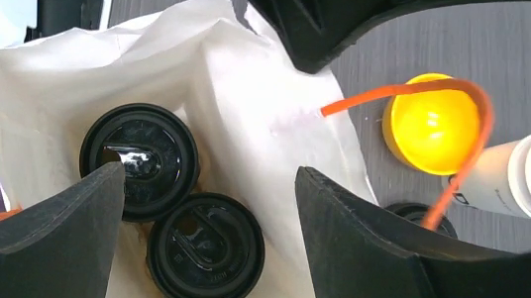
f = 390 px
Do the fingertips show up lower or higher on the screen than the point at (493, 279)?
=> higher
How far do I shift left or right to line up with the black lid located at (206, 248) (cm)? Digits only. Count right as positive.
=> -0.4
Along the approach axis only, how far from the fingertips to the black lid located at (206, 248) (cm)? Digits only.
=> 3.1
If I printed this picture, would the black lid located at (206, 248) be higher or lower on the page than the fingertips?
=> lower
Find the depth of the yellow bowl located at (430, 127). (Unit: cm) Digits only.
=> 45.0
